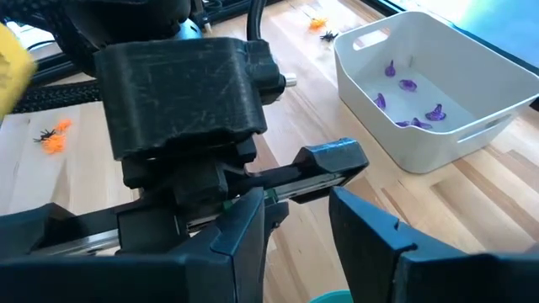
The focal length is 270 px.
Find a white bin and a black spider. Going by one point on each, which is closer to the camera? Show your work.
White bin: pixel (468, 80), depth ≈ 33.3 cm
Black spider: pixel (47, 134), depth ≈ 44.6 cm
Comparison: 33.3 < 44.6
Closer to the camera: white bin
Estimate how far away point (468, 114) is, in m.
0.345
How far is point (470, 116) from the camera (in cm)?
34.3
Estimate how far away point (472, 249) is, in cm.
25.7
